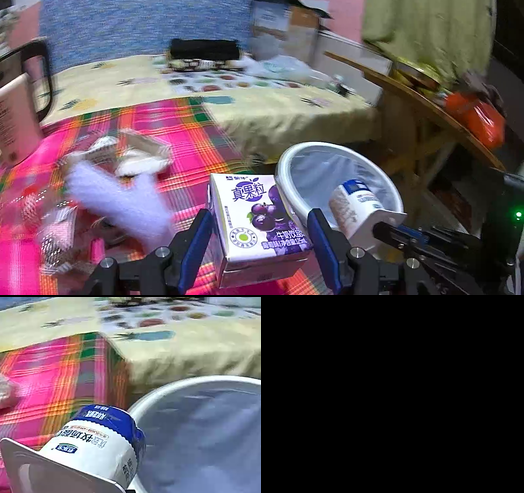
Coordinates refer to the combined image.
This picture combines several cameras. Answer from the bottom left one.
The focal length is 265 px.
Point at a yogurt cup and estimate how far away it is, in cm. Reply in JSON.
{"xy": [92, 456], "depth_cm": 11.6}
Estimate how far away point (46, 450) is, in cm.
11.9
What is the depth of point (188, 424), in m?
0.329
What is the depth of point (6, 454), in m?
0.124
